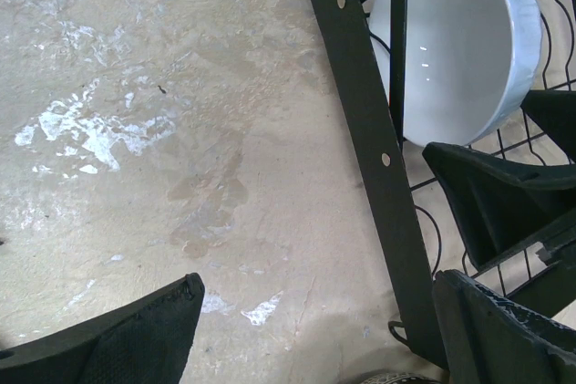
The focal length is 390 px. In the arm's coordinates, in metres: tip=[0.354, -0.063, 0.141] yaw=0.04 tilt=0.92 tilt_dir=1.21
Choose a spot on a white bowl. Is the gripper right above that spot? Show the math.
White bowl: at (472, 26)
Going straight down, the gripper lands at: (246, 249)
Error right in the picture ≈ 0.107 m
Error up in the picture ≈ 0.133 m
Picture right, in the arm's axes = (cos(yaw), sin(yaw)) = (cos(0.04), sin(0.04)) = (0.999, 0.040)
Picture up, in the arm's axes = (-sin(yaw), cos(yaw)) = (-0.040, 0.999)
Move = error right × picture right + error up × picture up = 0.107 × (0.999, 0.040) + 0.133 × (-0.040, 0.999) = (0.102, 0.137) m
Target = tip + move = (0.354, -0.063) + (0.102, 0.137) = (0.456, 0.074) m
Length of the move = √(0.102² + 0.137²) = 0.171 m
Lined up (within 0.02 m)? 0.171 ≥ 0.02, so no
